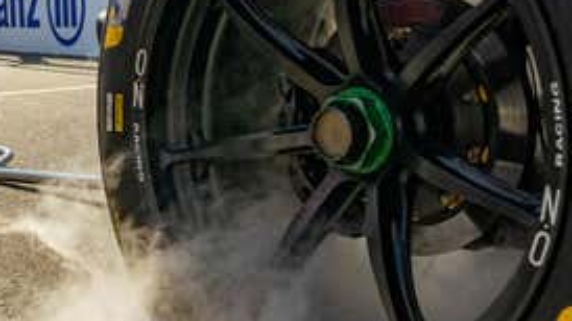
Say the depth of the green wheel center nut. Report lengths in millimetres. A rough figure will do. Digits only.
=> 1019
What distance is the wheel spoke seen at (397, 267) from the camera at in millimetres? A rough figure will do. Digits only.
=> 1019
What's the z-distance of the spot at (522, 169) from the camera in millimetres? A rough figure will do. Digits only.
=> 1096
More than 510 millimeters between the camera and the spot at (128, 132)? (yes/no)
=> yes
